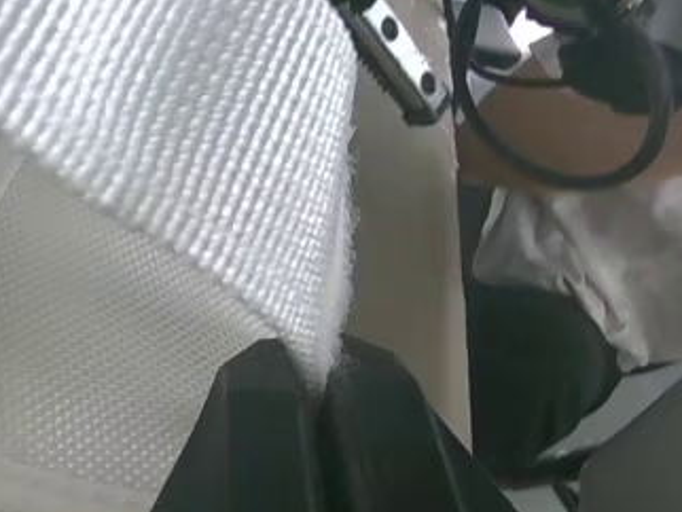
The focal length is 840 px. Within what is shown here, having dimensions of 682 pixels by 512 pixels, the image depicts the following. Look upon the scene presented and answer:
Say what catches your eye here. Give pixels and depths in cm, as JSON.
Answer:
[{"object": "white webbing strap", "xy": [32, 58], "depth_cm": 6.2}]

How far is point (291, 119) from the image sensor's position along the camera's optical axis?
0.262 ft

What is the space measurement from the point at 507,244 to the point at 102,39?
3.009 ft

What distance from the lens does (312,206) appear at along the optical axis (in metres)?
0.08

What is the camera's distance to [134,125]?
67 mm

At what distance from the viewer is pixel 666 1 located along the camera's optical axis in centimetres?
37.5

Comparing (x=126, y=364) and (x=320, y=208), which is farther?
(x=126, y=364)

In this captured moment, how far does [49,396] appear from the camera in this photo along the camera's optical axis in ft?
0.37

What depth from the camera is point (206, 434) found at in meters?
0.07

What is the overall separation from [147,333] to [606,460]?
301 mm

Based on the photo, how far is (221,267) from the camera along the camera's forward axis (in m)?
0.07

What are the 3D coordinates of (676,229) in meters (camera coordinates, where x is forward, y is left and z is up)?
(0.931, -0.346, 0.025)

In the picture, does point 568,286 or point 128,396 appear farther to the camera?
point 568,286

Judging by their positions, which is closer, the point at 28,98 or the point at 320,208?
the point at 28,98

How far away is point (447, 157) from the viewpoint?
0.44 m

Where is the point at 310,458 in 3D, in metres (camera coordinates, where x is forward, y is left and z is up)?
(0.067, 0.003, -0.016)

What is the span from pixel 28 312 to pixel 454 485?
7.4 cm

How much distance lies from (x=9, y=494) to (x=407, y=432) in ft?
0.21
